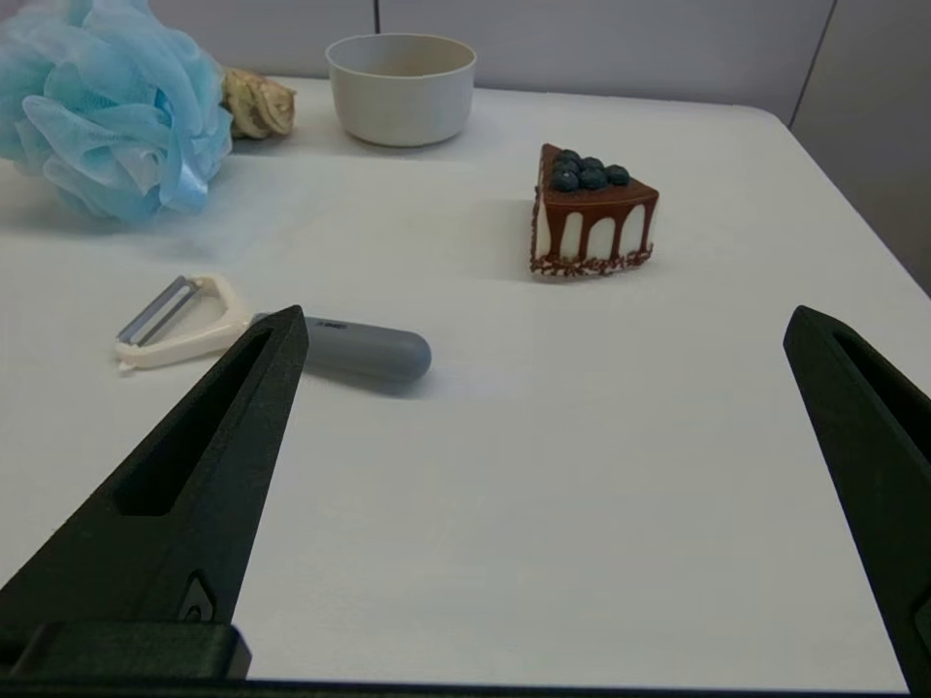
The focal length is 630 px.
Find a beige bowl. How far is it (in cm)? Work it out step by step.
Pixel: (418, 93)
Edge pixels: (333, 90), (472, 90)
Size in the image = 472 - 333 = 139 px
Real size ~ 10.6 cm
Depth = focal length * real size / size in the image = 630 * 10.6 / 139 = 48.0 cm
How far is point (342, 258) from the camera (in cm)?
37.7
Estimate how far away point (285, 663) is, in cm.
19.4
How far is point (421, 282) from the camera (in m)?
0.360
